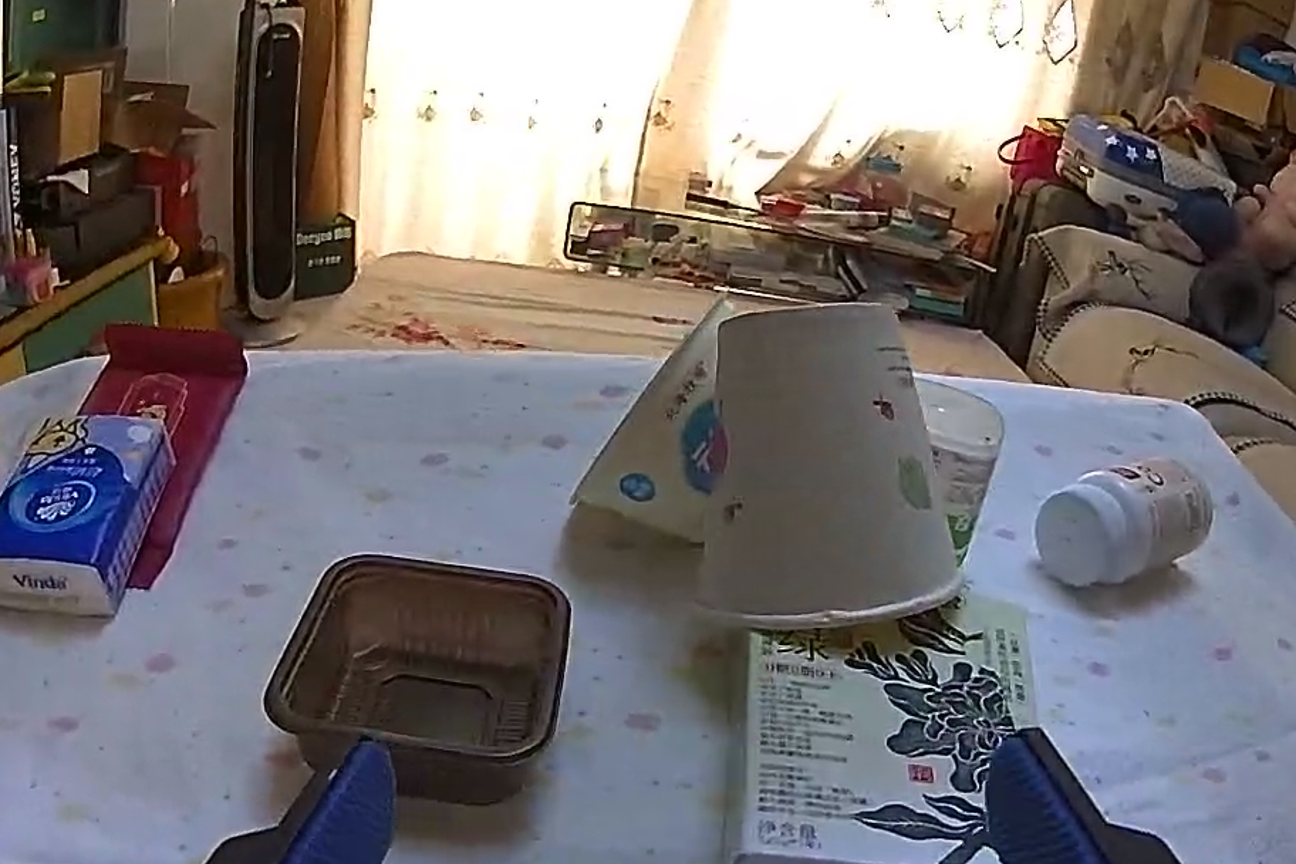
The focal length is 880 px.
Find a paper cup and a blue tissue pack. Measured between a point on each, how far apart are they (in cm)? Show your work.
Paper cup: at (826, 526), depth ≈ 22.7 cm
Blue tissue pack: at (60, 539), depth ≈ 22.0 cm
Difference across the image ≈ 22.8 cm
Depth difference = 22.7 - 22.0 = 0.7 cm
Straight-line distance = √(difference across the image² + depth difference²) = √(22.8² + 0.7²) = 22.8 cm
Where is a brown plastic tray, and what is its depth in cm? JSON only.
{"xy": [431, 661], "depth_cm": 24.2}
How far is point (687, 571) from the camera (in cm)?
30.2
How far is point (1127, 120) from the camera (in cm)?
238.0
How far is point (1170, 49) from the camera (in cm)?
230.3
